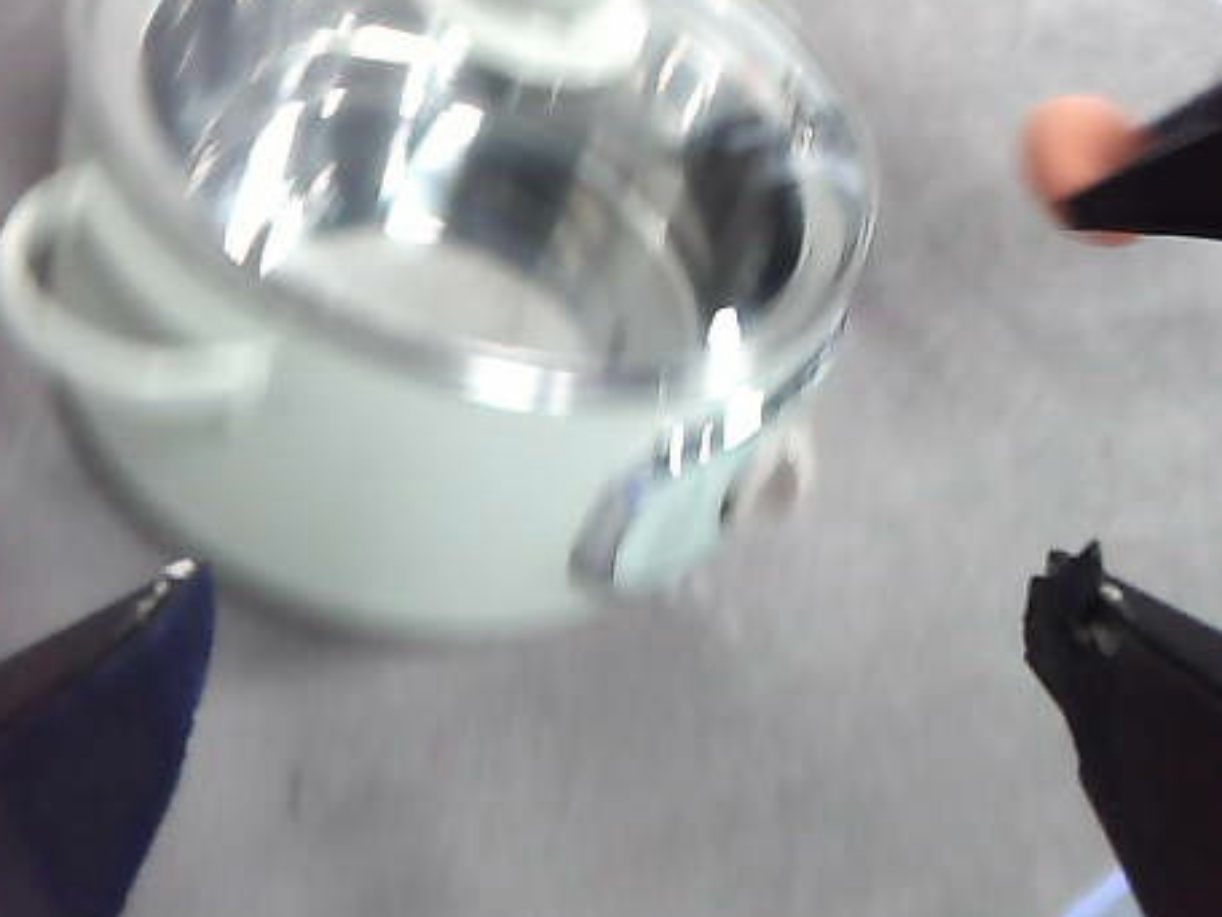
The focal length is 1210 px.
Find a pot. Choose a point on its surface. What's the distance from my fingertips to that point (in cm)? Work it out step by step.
Where the fingertips would meet: pixel (627, 598), depth ≈ 13.3 cm
Pot: pixel (424, 435), depth ≈ 29.7 cm
Forward = object depth - fingertip depth = 29.7 - 13.3 = 16.4 cm
Right of the fingertips ≈ -5.0 cm
Down from the fingertips ≈ -0.7 cm
Total distance = √(forward² + right² + down²) = √(16.4² + (-5.0)² + (-0.7)²) = 17.2 cm
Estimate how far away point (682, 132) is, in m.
0.45
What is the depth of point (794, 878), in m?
0.38
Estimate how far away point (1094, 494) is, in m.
0.54
